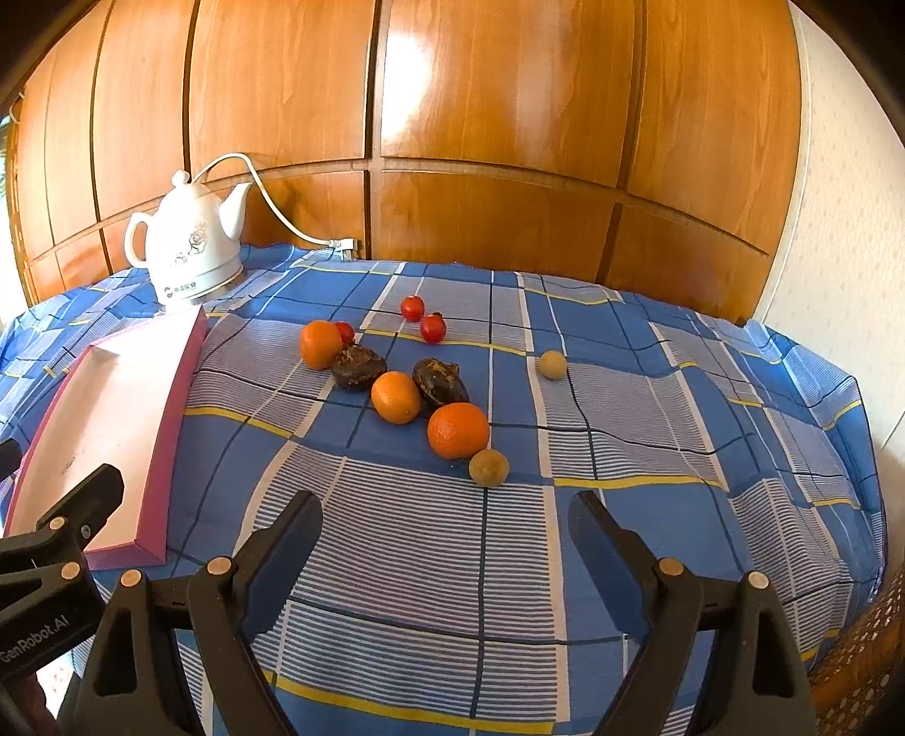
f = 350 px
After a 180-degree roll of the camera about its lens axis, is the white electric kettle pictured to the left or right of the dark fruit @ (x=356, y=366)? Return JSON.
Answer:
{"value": "right"}
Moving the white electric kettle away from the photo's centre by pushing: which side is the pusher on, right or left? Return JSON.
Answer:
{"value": "right"}
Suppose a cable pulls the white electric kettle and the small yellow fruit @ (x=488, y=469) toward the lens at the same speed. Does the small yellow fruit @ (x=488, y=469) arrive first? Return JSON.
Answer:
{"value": "yes"}
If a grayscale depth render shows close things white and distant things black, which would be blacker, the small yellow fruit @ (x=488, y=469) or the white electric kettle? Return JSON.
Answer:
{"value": "the white electric kettle"}
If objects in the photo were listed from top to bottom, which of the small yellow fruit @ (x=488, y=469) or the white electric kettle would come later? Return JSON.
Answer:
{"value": "the small yellow fruit"}
